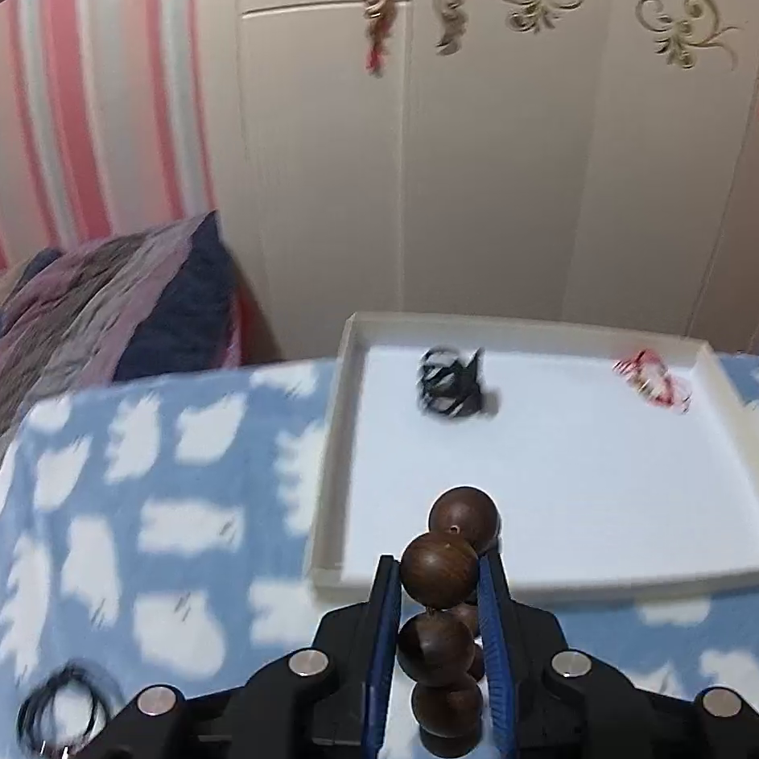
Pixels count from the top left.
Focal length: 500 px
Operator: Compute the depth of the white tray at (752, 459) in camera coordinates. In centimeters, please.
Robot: That's 35.2 centimeters.
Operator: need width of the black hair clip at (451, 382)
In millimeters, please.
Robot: That'd be about 46 millimeters.
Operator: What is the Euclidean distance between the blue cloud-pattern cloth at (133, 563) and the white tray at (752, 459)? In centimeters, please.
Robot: The distance is about 46.9 centimeters.
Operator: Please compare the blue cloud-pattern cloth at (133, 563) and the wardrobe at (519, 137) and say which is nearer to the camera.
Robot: Pretty sure it's the blue cloud-pattern cloth.
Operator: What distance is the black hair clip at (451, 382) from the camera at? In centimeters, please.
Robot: Roughly 36.1 centimeters.
